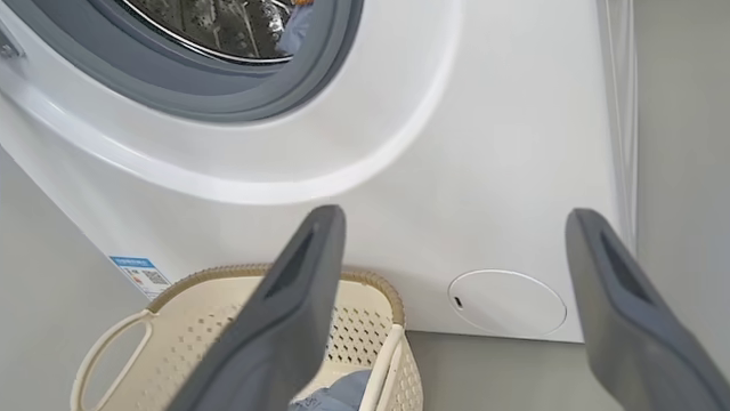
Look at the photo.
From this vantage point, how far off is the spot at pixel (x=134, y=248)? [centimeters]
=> 65.8 centimeters.
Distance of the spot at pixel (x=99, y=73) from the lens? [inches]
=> 19.5 inches.
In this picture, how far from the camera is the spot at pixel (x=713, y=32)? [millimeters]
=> 787 millimeters.
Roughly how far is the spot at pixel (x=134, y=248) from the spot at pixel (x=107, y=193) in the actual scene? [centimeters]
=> 8.6 centimeters.
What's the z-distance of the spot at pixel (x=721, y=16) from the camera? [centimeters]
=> 80.6 centimeters.
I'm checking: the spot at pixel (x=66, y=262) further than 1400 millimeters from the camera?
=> No.
